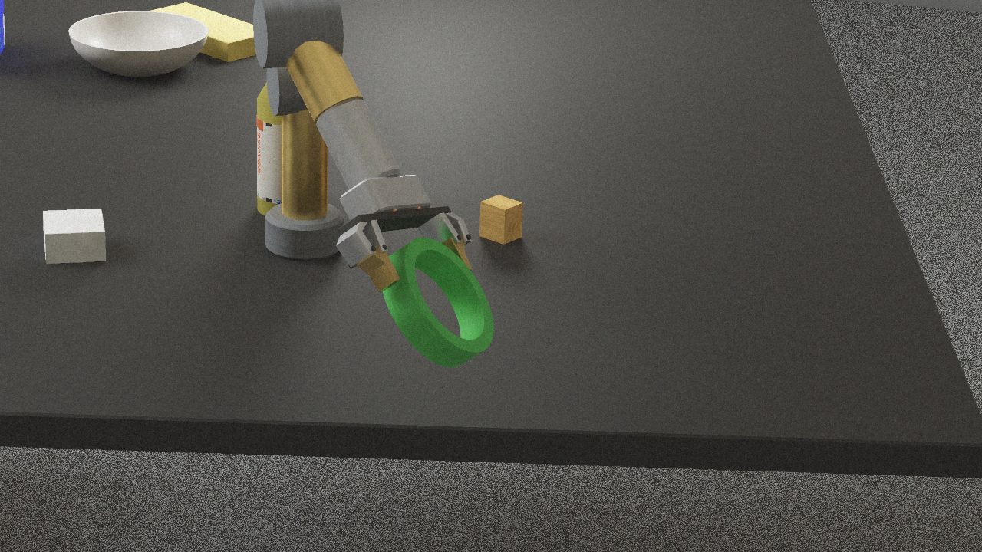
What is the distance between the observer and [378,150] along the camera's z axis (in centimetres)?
182.3

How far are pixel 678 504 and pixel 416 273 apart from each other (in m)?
1.323

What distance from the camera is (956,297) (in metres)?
4.159

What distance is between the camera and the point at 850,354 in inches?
80.64

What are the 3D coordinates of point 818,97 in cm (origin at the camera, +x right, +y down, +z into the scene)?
(36.0, -19.6, 268.9)

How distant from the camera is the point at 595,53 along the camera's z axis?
281.5 centimetres

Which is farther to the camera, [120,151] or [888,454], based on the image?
[120,151]

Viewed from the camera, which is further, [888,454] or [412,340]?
[888,454]

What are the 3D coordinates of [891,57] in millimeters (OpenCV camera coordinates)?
(886, -484, 5431)

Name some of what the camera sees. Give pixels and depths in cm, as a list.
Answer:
- bowl (138, 41): 275.3 cm

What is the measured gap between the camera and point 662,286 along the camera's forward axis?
217.3cm

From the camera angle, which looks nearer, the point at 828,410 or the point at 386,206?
the point at 386,206

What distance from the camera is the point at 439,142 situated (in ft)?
8.239

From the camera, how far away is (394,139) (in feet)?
8.246

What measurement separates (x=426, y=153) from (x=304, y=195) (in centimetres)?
31.1

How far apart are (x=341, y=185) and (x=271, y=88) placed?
235mm

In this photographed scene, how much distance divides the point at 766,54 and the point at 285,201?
83.3 cm

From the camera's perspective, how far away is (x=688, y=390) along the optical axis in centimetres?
197.1
